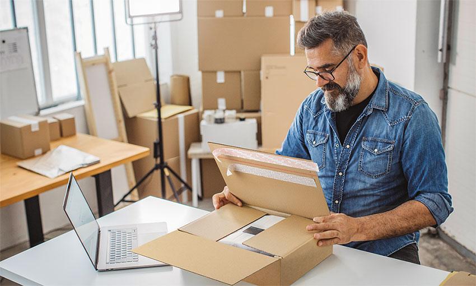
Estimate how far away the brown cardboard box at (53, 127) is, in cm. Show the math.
Endpoints: (50, 116), (56, 140)
Physical span: about 15.3 cm
Span in the image = sqrt((56 - 50)^2 + (140 - 116)^2) = 25 px
Focal length: about 540 px
Distance = focal length * physical span / span in the image = 540 * 15.3 / 25 = 330.5 cm
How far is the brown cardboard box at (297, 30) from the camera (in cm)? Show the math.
Endpoints: (300, 21), (298, 54)
Physical span: about 24.6 cm
Span in the image = sqrt((300 - 298)^2 + (54 - 21)^2) = 33 px
Distance = focal length * physical span / span in the image = 540 * 24.6 / 33 = 402.5 cm
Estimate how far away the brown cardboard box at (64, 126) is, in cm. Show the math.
Endpoints: (62, 113), (71, 136)
Physical span: about 15.9 cm
Span in the image = sqrt((71 - 62)^2 + (136 - 113)^2) = 25 px
Distance = focal length * physical span / span in the image = 540 * 15.9 / 25 = 343.4 cm
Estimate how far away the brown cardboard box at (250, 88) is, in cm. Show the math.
Endpoints: (250, 70), (252, 111)
Physical span: about 31.5 cm
Span in the image = sqrt((252 - 250)^2 + (111 - 70)^2) = 41 px
Distance = focal length * physical span / span in the image = 540 * 31.5 / 41 = 414.9 cm
